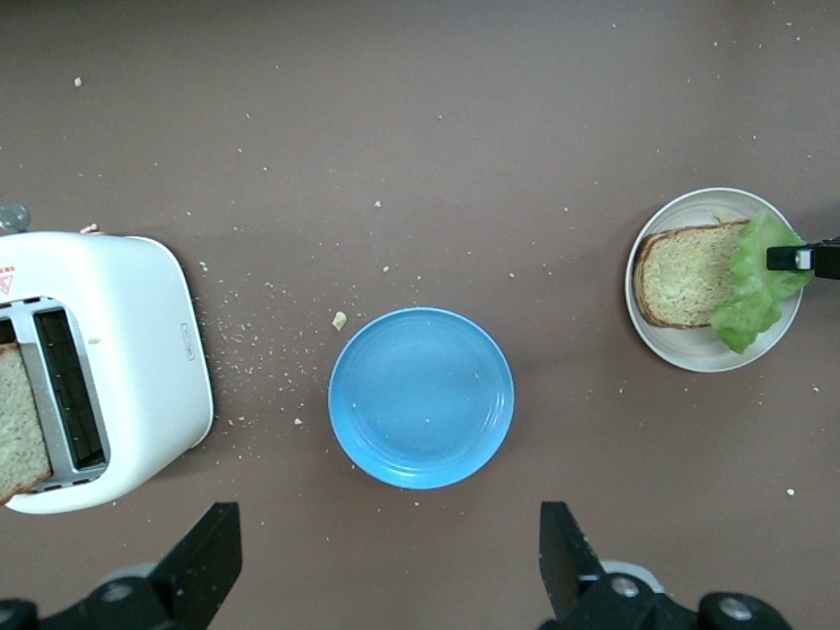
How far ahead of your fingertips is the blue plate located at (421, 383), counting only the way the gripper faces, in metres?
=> Approximately 0.391 m
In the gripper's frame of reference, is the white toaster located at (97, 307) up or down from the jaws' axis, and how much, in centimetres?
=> 5.2 cm up
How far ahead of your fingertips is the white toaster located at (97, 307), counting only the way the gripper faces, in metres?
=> Approximately 0.226 m
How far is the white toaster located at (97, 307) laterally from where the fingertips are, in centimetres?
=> 24.0 cm left
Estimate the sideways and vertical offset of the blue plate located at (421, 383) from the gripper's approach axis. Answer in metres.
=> 0.007 m right / 0.041 m down
